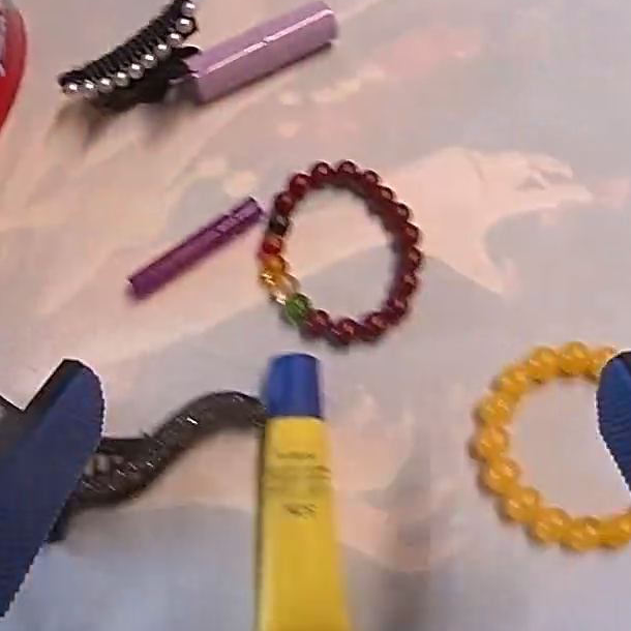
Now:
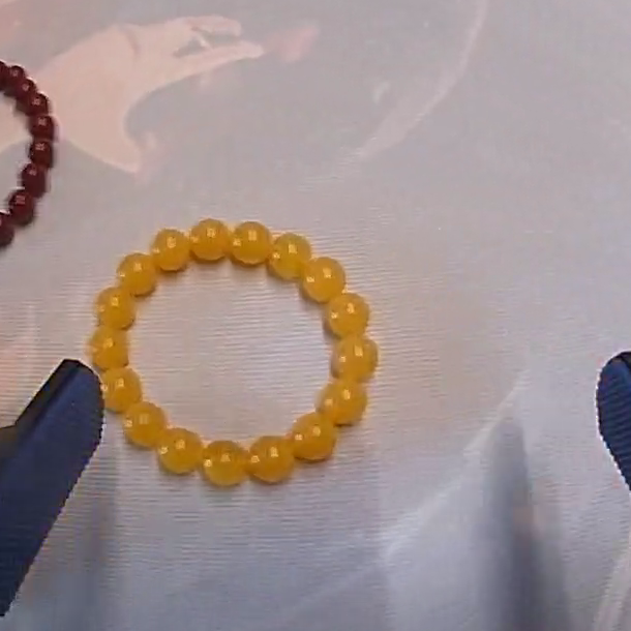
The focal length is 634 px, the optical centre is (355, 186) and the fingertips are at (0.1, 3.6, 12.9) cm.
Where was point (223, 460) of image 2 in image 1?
[589, 532]
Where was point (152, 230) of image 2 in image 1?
[527, 345]
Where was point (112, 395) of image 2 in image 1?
[498, 480]
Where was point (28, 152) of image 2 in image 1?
[398, 258]
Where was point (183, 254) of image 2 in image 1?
[553, 369]
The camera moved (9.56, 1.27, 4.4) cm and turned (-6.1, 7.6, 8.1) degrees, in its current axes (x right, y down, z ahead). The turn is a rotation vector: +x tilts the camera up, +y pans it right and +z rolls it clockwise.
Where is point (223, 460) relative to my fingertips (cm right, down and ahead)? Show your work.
Same point in image 1: (589, 532)
Lens distortion: too large to triangulate
Depth by eye ~ 14.4 cm
Right of the camera ~ -3.2 cm
Down from the camera ~ 6.8 cm
From the fingertips = (right, down, depth) - fingertips = (-3.2, 6.8, 14.4) - (0.1, 3.6, 12.9) = (-3.3, 3.2, 1.5) cm
Would closing now pinch that exact spot? no
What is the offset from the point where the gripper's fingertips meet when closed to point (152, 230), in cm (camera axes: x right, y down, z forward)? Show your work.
Same point in image 1: (527, 345)
Lens distortion: small
Without the rotation = (527, 345) rotated by (6.1, -7.6, -8.1) degrees = (452, 253)
Parallax in x = 452 - 152 = 300 px
Pixels from centre = 452 - 355 = 97 px
Depth = (focal length * move right - pixels from centre * move ahead) / parallax = (634 * 9.56 - 97 * 4.4) / 300 = (6061.04 - 426.8) / 300 = 5634.24 / 300 = 18.8 cm
Right of the camera ~ -6.2 cm
Down from the camera ~ 1.4 cm
From the fingertips = (right, down, depth) - fingertips = (-6.2, 1.4, 18.8) - (0.1, 3.6, 12.9) = (-6.3, -2.2, 5.9) cm
Would closing now pinch that exact spot? no
